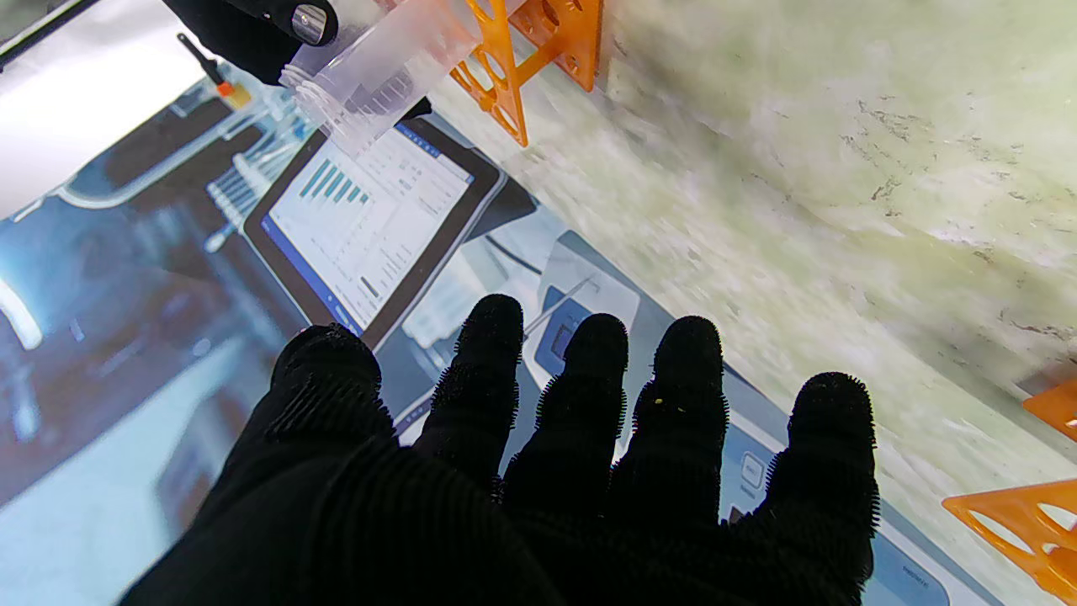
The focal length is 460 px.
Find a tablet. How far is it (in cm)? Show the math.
Pixel: (357, 225)
Edge pixels: (297, 305), (432, 125)
Size in the image = sqrt((432 - 297)^2 + (305 - 125)^2) = 225 px
Physical size: about 38.3 cm
Depth = focal length * physical size / size in the image = 460 * 38.3 / 225 = 78.3 cm
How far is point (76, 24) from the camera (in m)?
1.007
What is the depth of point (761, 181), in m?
0.201
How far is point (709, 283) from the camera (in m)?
0.321
